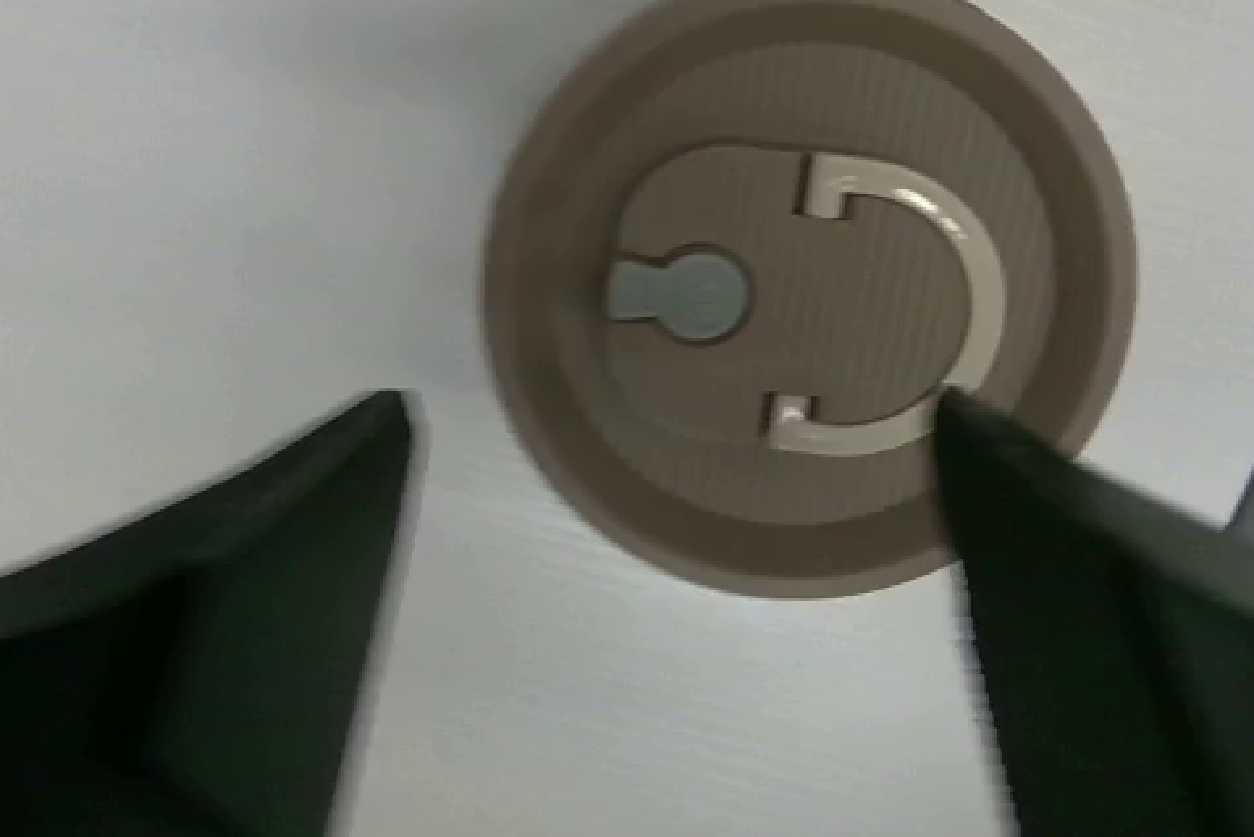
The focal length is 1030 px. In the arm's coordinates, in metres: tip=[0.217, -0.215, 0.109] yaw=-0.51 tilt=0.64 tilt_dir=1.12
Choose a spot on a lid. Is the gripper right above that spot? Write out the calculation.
Lid: pixel (814, 200)
Where the gripper would land: (673, 347)
Offset right in the image ≈ 0.023 m
Offset up in the image ≈ 0.026 m
Image right, in the arm's axes = (cos(yaw), sin(yaw)) = (cos(-0.51), sin(-0.51)) = (0.873, -0.488)
Image up, in the arm's axes = (-sin(yaw), cos(yaw)) = (0.488, 0.873)
Move = offset right × image right + offset up × image up = 0.023 × (0.873, -0.488) + 0.026 × (0.488, 0.873) = (0.033, 0.011) m
Goal = tip + move = (0.217, -0.215) + (0.033, 0.011) = (0.250, -0.204) m
Distance to move = √(0.033² + 0.011²) = 0.035 m
Lined up (within 0.02 m)? 0.035 ≥ 0.02, so no
